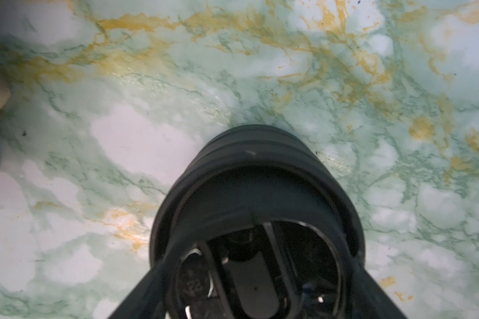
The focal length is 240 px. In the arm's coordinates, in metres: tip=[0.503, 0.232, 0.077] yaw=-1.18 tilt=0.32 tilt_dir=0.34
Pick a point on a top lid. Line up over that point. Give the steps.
Top lid: pixel (261, 296)
Spot straight below the gripper: (249, 269)
Error right in the image ≈ 0.004 m
Error up in the image ≈ 0.002 m
Image right, in the arm's axes = (cos(yaw), sin(yaw)) = (cos(-1.18), sin(-1.18)) = (0.381, -0.925)
Image up, in the arm's axes = (-sin(yaw), cos(yaw)) = (0.925, 0.381)
Move = error right × image right + error up × image up = 0.004 × (0.381, -0.925) + 0.002 × (0.925, 0.381) = (0.003, -0.003) m
Target = tip + move = (0.503, 0.232) + (0.003, -0.003) = (0.506, 0.229) m
Distance to move = √(0.003² + (-0.003)²) = 0.004 m
Lined up already (within 0.02 m)? 0.004 < 0.02, so yes
